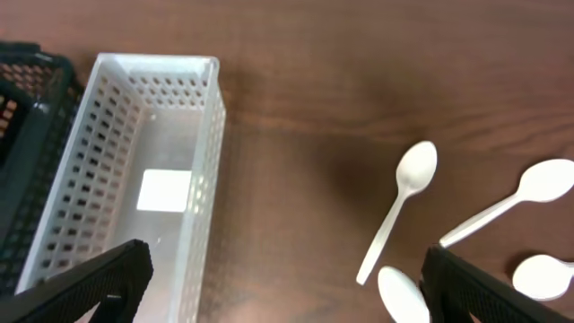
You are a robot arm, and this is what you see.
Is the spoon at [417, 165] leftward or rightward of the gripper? The spoon at [417, 165] lies to the gripper's right.
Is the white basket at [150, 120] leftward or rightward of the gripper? The white basket at [150, 120] lies to the gripper's left.
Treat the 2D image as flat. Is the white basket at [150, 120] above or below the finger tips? In the 2D image, the white basket at [150, 120] is above the finger tips.
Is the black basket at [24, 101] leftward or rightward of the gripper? The black basket at [24, 101] lies to the gripper's left.
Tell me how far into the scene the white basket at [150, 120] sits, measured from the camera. Measured from the camera, the white basket at [150, 120] is 35.9 centimeters away.
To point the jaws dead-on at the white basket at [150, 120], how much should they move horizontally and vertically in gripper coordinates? To center the white basket at [150, 120] on the tool axis, the gripper moves 16.8 centimeters to the left and 3.3 centimeters down.
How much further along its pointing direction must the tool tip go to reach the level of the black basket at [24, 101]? Looking down the gripper's axis, the fingertips are behind the black basket at [24, 101] by 26.2 centimeters.
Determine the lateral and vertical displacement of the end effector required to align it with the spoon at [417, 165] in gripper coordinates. Aligning the claw with the spoon at [417, 165] in the gripper's frame takes 14.3 centimeters to the right and 6.5 centimeters down.
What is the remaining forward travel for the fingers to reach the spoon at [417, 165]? The spoon at [417, 165] lies ahead of the gripper tips, along the gripper axis, by 21.3 centimeters.
